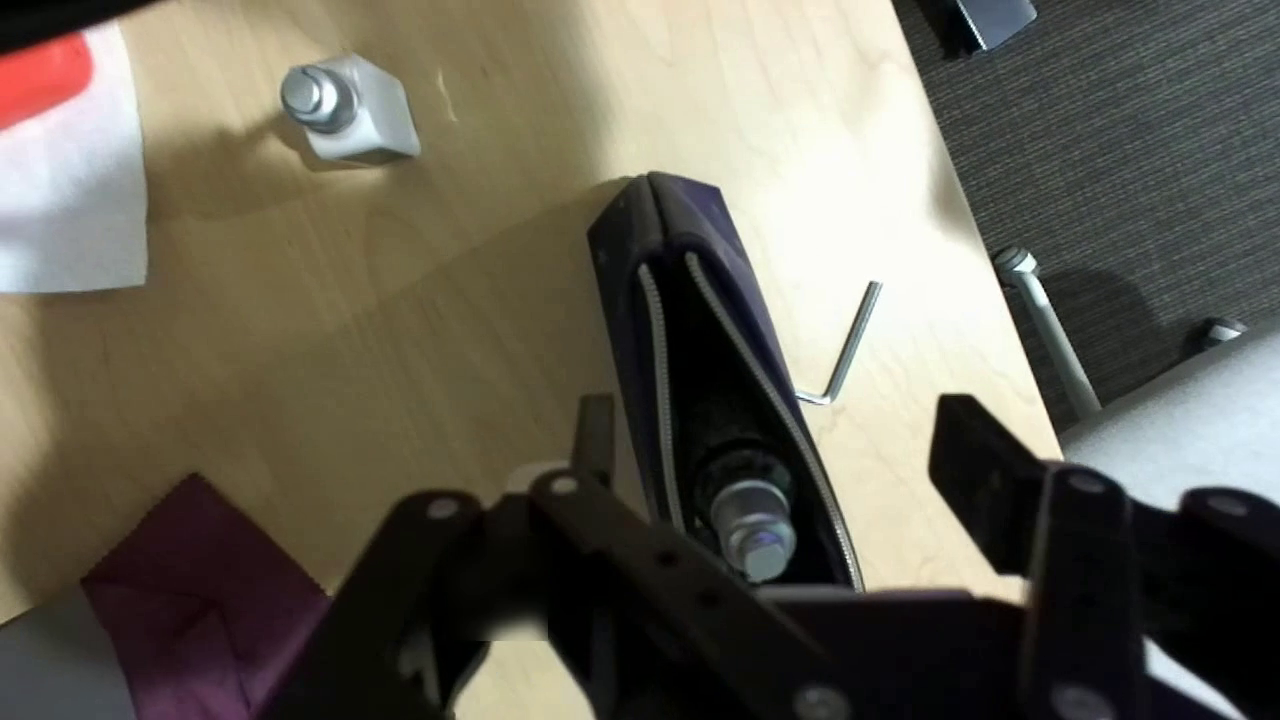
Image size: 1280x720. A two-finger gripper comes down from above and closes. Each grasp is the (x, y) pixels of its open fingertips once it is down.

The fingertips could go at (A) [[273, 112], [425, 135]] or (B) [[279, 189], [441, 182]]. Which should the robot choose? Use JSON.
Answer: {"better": "A", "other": "misses"}

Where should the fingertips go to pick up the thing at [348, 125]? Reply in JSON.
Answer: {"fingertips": [[258, 107], [437, 112]]}

